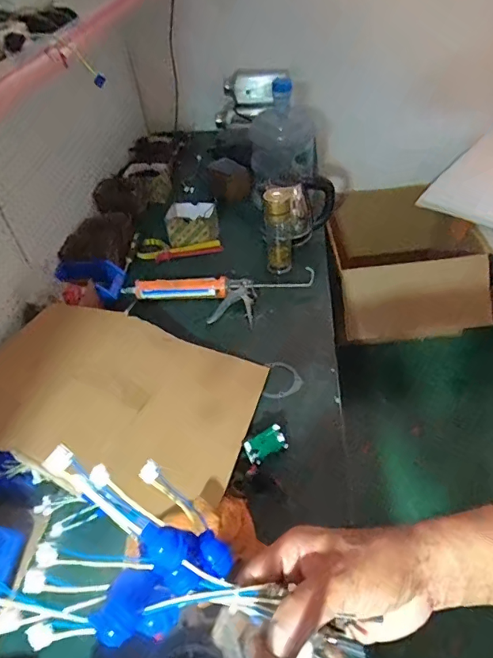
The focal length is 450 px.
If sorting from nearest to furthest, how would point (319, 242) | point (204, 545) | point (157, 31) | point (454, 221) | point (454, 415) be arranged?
point (204, 545), point (319, 242), point (157, 31), point (454, 415), point (454, 221)

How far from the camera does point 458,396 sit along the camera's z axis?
1.795m

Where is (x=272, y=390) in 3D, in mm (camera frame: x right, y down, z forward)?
(58, 135, 997)

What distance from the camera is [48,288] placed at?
1.134 metres

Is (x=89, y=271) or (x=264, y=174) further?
(x=264, y=174)

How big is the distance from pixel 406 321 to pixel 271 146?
907mm

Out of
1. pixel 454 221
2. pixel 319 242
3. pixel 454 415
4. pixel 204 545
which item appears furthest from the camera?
pixel 454 221

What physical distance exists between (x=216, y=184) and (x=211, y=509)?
1.214m

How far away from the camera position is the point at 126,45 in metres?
1.708

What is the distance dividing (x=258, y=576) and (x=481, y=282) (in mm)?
1817

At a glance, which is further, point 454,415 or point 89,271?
point 454,415

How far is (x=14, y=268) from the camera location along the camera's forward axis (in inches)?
42.24

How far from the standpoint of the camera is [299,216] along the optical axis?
136.9cm

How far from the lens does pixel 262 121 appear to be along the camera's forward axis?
4.376 feet

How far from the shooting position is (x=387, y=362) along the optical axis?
189.3cm

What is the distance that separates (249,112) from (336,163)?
612mm

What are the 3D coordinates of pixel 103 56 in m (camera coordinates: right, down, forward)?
(-0.564, -1.073, 1.784)

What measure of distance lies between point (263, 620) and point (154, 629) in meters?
0.074

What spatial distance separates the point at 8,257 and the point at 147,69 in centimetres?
110.0

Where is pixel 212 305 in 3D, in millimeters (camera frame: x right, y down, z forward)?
(-91, -65, 1227)

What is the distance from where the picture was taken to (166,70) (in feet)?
5.518

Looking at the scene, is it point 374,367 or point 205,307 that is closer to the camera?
point 205,307

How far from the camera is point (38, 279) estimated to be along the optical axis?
112.8cm
